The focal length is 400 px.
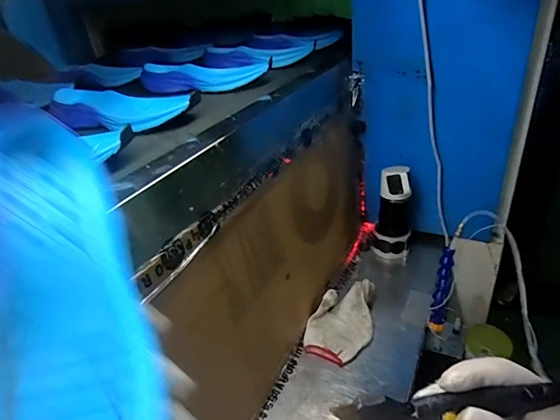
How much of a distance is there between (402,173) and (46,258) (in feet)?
2.20

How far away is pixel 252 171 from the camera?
52.7 centimetres

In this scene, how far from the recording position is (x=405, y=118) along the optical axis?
81.1cm

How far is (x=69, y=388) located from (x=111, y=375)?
0.02m

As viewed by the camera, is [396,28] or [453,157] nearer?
[396,28]

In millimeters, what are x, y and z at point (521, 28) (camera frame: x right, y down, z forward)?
(426, -319, 698)

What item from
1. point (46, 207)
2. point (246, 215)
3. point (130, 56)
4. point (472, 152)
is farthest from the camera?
point (130, 56)

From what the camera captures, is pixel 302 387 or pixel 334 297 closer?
pixel 302 387

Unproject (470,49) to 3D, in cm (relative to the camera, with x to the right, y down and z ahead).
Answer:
(34.9, -29.3, 72.5)

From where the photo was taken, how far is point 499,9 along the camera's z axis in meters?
0.68

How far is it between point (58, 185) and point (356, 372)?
0.55 metres

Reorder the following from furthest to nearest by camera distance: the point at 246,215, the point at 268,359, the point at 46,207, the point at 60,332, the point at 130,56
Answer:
the point at 130,56
the point at 268,359
the point at 246,215
the point at 46,207
the point at 60,332

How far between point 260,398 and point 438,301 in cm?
33.8

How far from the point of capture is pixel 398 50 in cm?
74.3

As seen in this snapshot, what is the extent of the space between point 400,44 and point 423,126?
171 mm

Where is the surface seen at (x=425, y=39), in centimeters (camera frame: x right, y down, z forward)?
(26.3, -30.8, 71.6)

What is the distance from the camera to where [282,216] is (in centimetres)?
61.6

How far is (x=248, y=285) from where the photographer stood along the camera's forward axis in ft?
1.76

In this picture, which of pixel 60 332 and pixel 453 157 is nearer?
pixel 60 332

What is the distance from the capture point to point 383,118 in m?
0.83

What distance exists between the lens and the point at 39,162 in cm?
25.4

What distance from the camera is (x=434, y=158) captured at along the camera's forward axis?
0.83 metres

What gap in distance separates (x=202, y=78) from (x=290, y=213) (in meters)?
0.27
